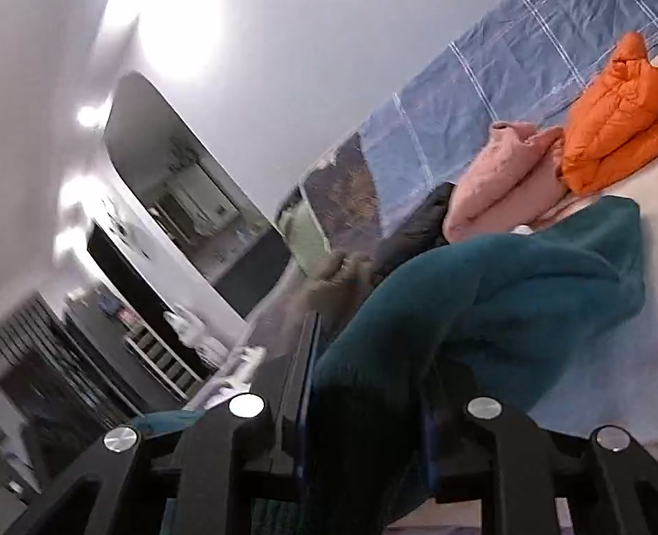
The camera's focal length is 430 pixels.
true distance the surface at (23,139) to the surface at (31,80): 0.6 m
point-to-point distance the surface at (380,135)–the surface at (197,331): 2.7 m
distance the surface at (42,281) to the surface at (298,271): 3.9 m
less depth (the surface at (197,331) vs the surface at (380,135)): the surface at (380,135)
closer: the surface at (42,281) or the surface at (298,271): the surface at (298,271)
